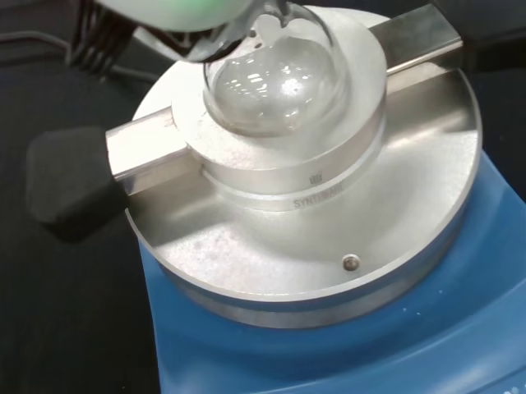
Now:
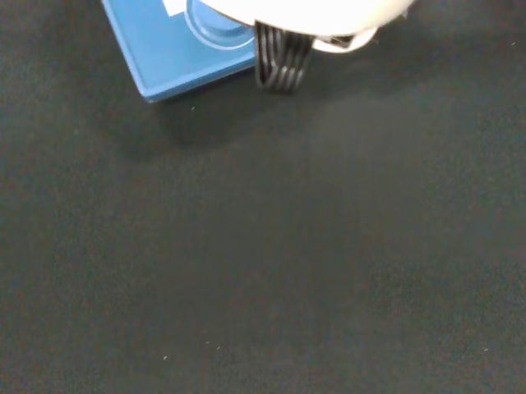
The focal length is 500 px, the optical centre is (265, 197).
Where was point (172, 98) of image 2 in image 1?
out of view
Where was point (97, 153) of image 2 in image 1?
out of view
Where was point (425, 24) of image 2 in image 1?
out of view
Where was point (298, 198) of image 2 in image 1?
out of view
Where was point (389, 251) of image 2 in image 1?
out of view
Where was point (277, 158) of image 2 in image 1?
out of view
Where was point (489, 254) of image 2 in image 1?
out of view
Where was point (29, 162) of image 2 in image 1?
out of view
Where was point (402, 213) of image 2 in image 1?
out of view
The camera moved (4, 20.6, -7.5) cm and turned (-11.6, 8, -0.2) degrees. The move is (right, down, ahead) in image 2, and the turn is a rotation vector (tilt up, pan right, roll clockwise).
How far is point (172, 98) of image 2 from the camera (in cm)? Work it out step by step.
Same point in image 1: out of view, so can't triangulate
Estimated depth ≈ 29.0 cm
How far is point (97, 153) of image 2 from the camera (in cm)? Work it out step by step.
Same point in image 1: out of view, so can't triangulate
Estimated depth ≈ 28.2 cm
